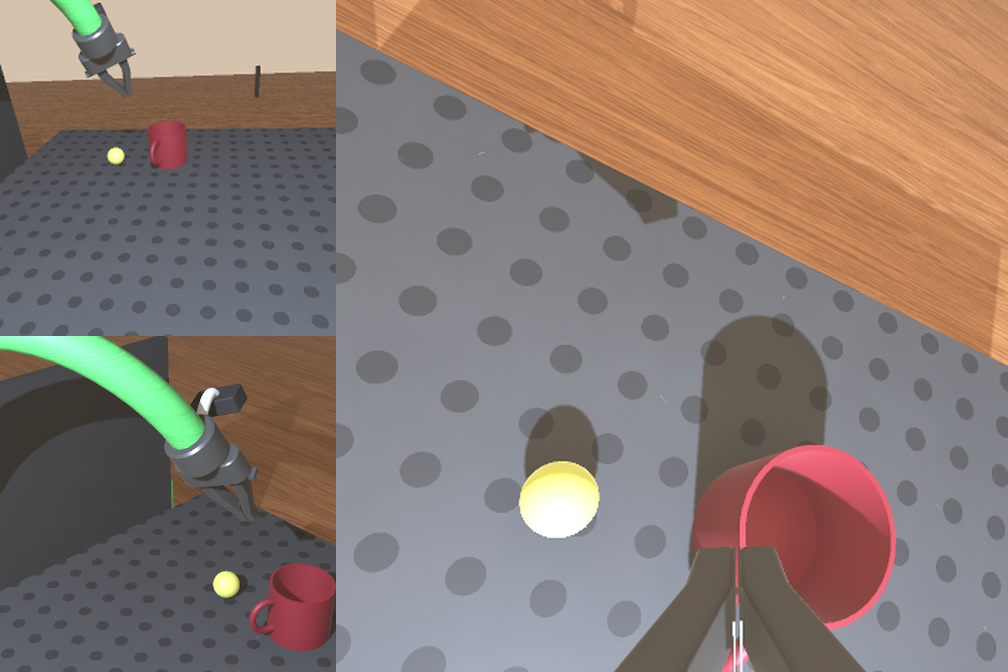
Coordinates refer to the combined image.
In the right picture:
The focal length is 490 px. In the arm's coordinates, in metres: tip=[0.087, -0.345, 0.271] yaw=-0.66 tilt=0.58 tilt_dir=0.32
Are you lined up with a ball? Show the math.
Ball: pixel (559, 500)
Going straight down, the gripper lands at: (635, 550)
Gap right in the image ~ -0.044 m
Gap up in the image ~ 0.026 m
Image right, in the arm's axes = (cos(yaw), sin(yaw)) = (cos(-0.66), sin(-0.66)) = (0.790, -0.613)
Image up, in the arm's axes = (-sin(yaw), cos(yaw)) = (0.613, 0.790)
Move = gap right * image right + gap up * image up = -0.044 * (0.790, -0.613) + 0.026 * (0.613, 0.790) = (-0.019, 0.048) m
Target = tip + move = (0.087, -0.345) + (-0.019, 0.048) = (0.068, -0.297) m
Distance to move = sqrt((-0.019)**2 + 0.048**2) = 0.052 m
Lined up (within 0.02 m)? 0.052 >= 0.02, so no
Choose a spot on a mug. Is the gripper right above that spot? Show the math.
Mug: pixel (806, 528)
Going straight down, the gripper lands at: (635, 550)
Gap right in the image ~ 0.112 m
Gap up in the image ~ 0.010 m
Image right, in the arm's axes = (cos(yaw), sin(yaw)) = (cos(-0.66), sin(-0.66)) = (0.790, -0.613)
Image up, in the arm's axes = (-sin(yaw), cos(yaw)) = (0.613, 0.790)
Move = gap right * image right + gap up * image up = 0.112 * (0.790, -0.613) + 0.010 * (0.613, 0.790) = (0.095, -0.061) m
Target = tip + move = (0.087, -0.345) + (0.095, -0.061) = (0.182, -0.406) m
Distance to move = sqrt(0.095**2 + (-0.061)**2) = 0.113 m
Lined up (within 0.02 m)? 0.113 >= 0.02, so no
